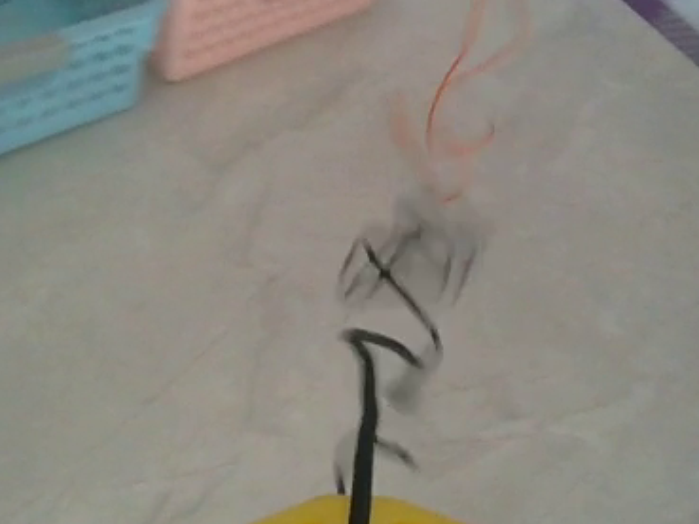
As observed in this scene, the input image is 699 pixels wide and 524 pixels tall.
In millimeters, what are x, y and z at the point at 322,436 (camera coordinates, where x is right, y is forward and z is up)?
(-13, 372, -87)

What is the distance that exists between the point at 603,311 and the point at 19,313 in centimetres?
34.1

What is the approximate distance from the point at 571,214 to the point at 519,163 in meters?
0.05

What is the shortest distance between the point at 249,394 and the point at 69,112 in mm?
188

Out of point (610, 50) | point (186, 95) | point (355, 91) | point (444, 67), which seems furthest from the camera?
point (610, 50)

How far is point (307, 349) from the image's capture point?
0.40 metres

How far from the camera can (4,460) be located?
324 millimetres

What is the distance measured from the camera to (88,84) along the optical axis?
1.325 ft

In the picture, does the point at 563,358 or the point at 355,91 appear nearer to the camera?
the point at 563,358

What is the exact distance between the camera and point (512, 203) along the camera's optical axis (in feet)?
1.65

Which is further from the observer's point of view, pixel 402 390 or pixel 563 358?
pixel 563 358

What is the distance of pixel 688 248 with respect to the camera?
529 millimetres

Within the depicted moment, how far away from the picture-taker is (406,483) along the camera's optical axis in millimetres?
371

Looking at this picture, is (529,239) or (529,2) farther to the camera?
(529,2)

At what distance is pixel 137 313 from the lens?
0.38m

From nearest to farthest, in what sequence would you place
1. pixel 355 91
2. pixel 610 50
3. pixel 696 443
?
1. pixel 696 443
2. pixel 355 91
3. pixel 610 50

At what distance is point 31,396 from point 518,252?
0.975 ft

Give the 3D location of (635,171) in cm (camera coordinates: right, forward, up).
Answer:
(21.6, 56.1, 6.9)

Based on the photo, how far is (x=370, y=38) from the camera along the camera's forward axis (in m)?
0.56

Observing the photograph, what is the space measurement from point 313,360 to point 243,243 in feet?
0.26

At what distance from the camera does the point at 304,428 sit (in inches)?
14.62

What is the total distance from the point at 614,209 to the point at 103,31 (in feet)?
1.18

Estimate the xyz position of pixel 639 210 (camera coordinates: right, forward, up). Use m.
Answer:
(0.209, 0.536, 0.037)
